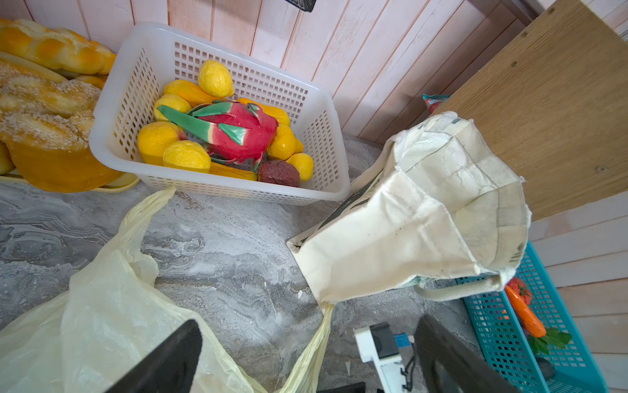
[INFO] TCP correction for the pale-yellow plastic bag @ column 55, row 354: 0.265 meters to the left and 0.150 meters down
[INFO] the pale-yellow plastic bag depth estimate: 0.232 meters
